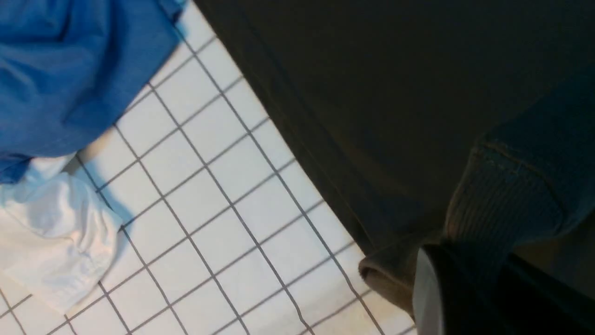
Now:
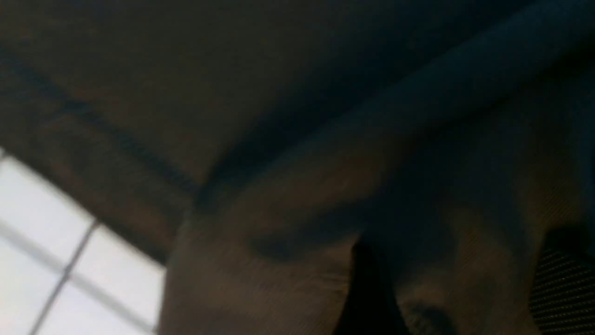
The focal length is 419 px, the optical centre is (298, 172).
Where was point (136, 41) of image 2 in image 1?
[277, 20]
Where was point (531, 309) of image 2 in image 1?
on the gripper
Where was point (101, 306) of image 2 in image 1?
[221, 115]
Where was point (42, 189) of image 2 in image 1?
[218, 62]
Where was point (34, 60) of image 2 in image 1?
[236, 13]
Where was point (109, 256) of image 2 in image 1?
[233, 96]
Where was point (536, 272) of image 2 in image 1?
on the gripper
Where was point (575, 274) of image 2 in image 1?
on the gripper
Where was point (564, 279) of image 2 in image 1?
on the gripper
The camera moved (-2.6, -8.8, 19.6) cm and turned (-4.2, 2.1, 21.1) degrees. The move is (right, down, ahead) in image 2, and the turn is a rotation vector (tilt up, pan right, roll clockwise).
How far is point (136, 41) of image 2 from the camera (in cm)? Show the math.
Match in image 1: (277, 20)
Lens distortion: small
With the camera's turn undone = (277, 20) rotated by (4.2, -2.1, -21.1) degrees = (200, 6)
Parallax in x = 200 − 136 = 64 px
Pixels from centre = 200 − 298 = -98 px
Depth = (focal length × move right − pixels from centre × move ahead) ÷ parallax = (419 × (-2.6) − (-98) × 19.6) ÷ 64 = (-1089.4 − (-1920.8)) ÷ 64 = 831.4 ÷ 64 = 13.0 cm
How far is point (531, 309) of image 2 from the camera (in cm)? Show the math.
Match in image 1: it moves with the camera, so can't triangulate
Depth by eye ≈ 11.7 cm
